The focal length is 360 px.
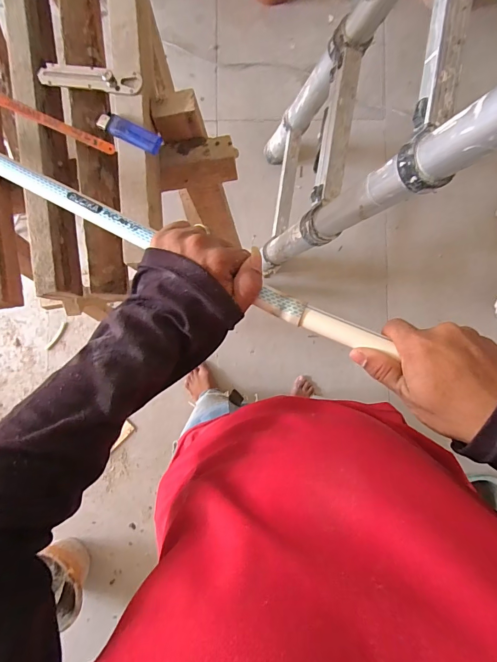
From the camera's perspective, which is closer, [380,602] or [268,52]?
[380,602]

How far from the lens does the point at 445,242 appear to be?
129.2cm

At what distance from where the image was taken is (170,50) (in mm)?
1368

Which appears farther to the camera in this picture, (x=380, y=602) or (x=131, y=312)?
(x=131, y=312)

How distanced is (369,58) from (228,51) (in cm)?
51.8

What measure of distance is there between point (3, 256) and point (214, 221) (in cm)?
38.7

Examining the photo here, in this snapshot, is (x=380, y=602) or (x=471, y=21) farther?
(x=471, y=21)

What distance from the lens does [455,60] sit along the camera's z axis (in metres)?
0.45

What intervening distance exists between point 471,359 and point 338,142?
0.62 metres

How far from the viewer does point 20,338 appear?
1.30 m

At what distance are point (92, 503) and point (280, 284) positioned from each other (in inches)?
39.50

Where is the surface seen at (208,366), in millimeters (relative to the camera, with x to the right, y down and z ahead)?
(-144, 128, 1315)

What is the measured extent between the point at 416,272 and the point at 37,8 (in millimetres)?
1242

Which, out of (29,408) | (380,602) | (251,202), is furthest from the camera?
(251,202)

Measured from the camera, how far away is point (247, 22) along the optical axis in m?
1.35

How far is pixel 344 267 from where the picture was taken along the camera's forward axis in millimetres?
1284

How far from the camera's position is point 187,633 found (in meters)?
0.16

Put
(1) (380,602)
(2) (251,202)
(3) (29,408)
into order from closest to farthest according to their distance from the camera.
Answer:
(1) (380,602) < (3) (29,408) < (2) (251,202)

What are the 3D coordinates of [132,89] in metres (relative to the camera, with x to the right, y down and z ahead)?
(-0.146, -0.302, 0.453)

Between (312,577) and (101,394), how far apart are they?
0.20 metres

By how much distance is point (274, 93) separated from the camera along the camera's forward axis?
1.29 metres

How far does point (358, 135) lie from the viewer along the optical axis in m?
1.40

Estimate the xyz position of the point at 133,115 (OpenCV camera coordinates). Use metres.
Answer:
(-0.145, -0.271, 0.455)
